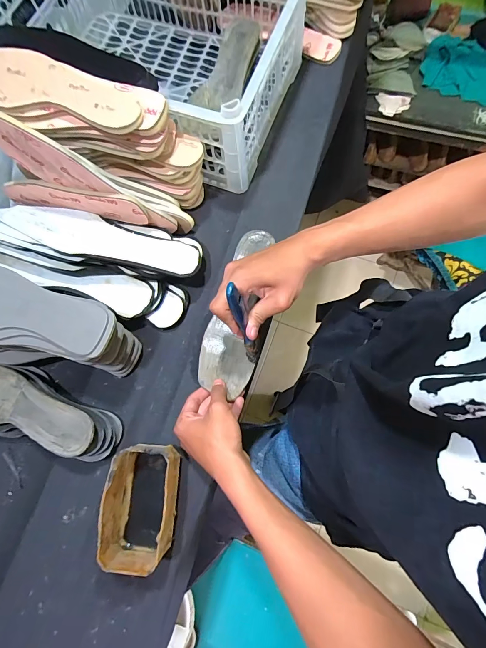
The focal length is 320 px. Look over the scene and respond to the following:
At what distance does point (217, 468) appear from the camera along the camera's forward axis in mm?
354

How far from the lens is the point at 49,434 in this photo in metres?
0.402

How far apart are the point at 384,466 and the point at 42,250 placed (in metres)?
0.480

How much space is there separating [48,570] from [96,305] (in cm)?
34.0

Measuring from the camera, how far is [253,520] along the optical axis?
0.315m

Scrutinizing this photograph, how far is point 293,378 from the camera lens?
1277mm

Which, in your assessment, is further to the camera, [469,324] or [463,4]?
[463,4]

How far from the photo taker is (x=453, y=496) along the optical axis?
0.226 m

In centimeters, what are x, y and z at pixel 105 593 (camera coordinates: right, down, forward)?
(-17.1, 33.4, 40.2)

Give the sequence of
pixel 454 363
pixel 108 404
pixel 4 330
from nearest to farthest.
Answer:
pixel 454 363, pixel 4 330, pixel 108 404

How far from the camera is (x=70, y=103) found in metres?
0.386

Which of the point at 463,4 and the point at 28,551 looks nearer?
the point at 28,551

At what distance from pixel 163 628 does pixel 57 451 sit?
25.7 cm

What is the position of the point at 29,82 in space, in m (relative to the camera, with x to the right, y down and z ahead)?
(-0.261, -0.295, 0.396)

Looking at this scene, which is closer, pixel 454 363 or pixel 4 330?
pixel 454 363

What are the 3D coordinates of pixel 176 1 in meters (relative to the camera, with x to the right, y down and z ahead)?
(-0.120, -0.581, 0.585)

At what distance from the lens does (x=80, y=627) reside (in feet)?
1.280

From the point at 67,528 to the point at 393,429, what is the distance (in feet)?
1.374

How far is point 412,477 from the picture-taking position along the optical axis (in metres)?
0.260

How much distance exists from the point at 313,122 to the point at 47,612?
81.7 cm

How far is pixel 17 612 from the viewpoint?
395mm

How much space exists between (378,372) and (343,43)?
62.0 cm

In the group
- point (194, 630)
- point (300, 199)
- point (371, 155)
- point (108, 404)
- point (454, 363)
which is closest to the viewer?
point (454, 363)
